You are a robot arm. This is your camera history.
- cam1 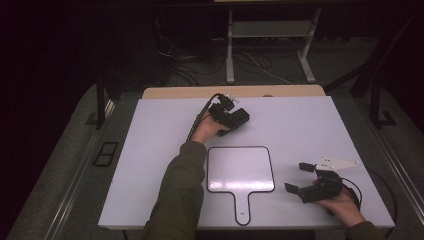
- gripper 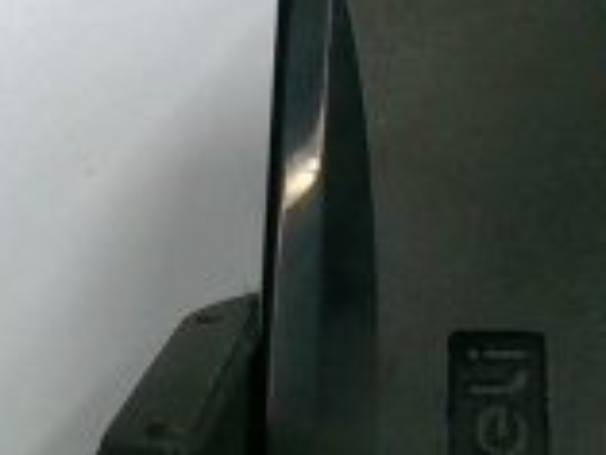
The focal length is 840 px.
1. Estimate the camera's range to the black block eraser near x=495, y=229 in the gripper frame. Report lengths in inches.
about 3.1 inches
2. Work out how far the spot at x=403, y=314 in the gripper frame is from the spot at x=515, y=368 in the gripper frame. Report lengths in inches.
about 0.4 inches
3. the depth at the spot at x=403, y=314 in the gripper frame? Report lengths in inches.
about 3.0 inches
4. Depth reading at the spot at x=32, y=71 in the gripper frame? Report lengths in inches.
about 6.4 inches
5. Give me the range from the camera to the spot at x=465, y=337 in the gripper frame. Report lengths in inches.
about 2.9 inches
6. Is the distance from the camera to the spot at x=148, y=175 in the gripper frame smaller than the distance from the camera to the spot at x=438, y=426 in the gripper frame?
no
